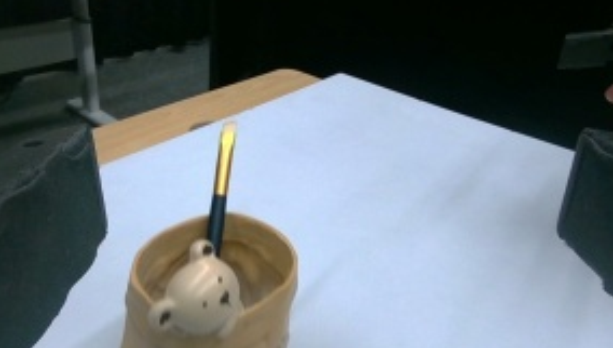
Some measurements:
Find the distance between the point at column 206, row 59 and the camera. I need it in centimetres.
267.5 centimetres
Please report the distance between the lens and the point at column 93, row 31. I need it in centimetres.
223.7 centimetres
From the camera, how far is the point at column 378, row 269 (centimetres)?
34.3 centimetres
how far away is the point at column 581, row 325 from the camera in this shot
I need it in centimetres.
31.9 centimetres
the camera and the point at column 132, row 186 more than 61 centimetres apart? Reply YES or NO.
NO
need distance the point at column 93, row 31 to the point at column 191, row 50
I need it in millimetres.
638 millimetres
